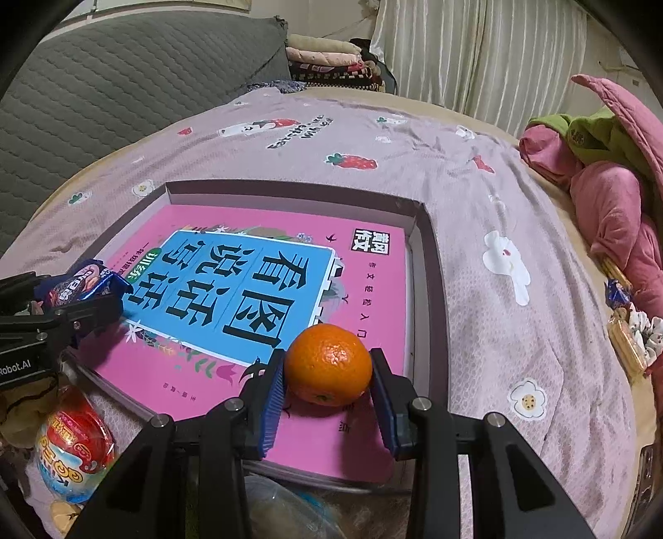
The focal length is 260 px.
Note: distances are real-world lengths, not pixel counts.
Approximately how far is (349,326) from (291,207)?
0.145 metres

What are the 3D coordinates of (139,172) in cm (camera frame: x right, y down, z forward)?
(-32.8, -20.4, 31.4)

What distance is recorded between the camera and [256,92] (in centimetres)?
71.0

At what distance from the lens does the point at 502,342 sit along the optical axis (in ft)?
0.499

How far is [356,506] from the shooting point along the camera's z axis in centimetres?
8.9

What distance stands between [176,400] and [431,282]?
6.78 inches

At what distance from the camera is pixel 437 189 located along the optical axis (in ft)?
1.016

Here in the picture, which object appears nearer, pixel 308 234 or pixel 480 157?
pixel 308 234

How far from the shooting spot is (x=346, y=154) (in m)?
0.367

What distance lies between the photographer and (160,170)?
316mm

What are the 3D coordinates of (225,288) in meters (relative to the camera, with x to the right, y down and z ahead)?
(-0.074, -0.001, 0.172)

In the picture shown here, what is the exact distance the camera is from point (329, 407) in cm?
11.7

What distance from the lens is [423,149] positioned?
16.55 inches

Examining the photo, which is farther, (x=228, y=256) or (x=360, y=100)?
(x=360, y=100)

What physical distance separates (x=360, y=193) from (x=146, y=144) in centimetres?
61.5

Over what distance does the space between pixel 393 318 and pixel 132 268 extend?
9.03 inches

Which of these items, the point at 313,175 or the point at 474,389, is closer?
the point at 474,389
